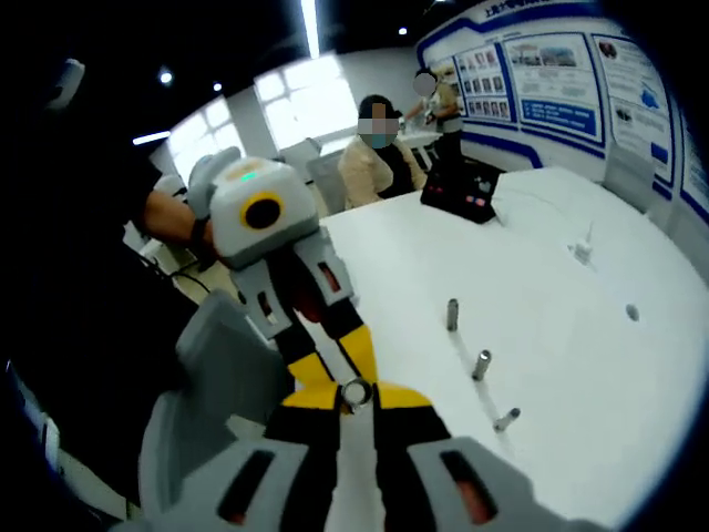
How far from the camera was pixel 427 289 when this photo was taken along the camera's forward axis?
391 mm

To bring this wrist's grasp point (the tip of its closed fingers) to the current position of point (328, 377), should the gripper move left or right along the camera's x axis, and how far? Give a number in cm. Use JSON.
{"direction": "left", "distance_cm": 2.2}

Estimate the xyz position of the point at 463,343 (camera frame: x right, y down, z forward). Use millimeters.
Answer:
(147, 95, 292)

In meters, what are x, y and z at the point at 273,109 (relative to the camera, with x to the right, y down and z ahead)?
(-1.551, -3.023, 3.256)

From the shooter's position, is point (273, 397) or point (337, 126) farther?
point (337, 126)

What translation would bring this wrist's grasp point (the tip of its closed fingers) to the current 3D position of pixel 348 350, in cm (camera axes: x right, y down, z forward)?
(-1.0, -1.5, 1.3)

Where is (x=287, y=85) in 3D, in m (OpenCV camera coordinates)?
(-1.267, -3.391, 3.015)

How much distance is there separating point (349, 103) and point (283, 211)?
4.42 metres

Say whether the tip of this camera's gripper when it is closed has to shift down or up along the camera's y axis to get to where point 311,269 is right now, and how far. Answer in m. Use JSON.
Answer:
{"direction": "up", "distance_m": 0.065}

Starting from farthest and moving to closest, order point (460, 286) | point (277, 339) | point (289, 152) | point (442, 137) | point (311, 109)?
point (289, 152)
point (311, 109)
point (442, 137)
point (460, 286)
point (277, 339)

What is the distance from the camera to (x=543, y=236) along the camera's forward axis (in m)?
0.40

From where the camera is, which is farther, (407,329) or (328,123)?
(328,123)

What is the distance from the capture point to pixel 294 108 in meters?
3.30

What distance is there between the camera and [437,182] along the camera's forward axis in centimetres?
60.5

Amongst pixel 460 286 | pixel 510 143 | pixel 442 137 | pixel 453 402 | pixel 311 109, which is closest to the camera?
pixel 453 402

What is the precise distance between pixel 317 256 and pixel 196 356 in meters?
0.23

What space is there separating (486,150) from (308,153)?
10.072 ft

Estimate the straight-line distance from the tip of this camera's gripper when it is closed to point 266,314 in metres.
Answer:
0.08

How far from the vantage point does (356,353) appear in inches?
5.43

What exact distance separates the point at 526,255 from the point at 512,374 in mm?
263

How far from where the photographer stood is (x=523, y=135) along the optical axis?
1.81 m

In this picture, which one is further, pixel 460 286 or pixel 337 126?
pixel 337 126

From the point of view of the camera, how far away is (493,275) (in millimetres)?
369

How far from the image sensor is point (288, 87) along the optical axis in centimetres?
303.2

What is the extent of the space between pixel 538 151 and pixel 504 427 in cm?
281.4

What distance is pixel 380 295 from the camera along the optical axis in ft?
1.35

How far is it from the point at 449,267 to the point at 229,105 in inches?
191.79
